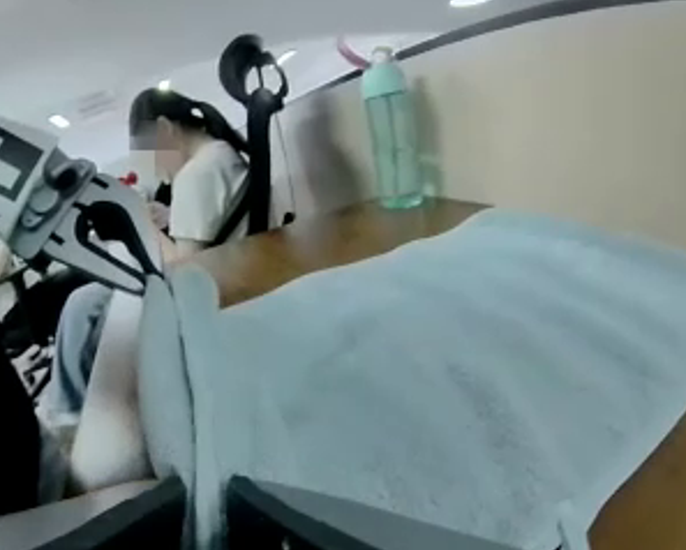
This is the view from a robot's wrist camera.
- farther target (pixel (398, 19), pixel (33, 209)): pixel (398, 19)
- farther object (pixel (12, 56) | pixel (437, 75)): pixel (12, 56)
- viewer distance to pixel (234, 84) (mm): 740
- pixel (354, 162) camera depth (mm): 904
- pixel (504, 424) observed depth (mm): 180
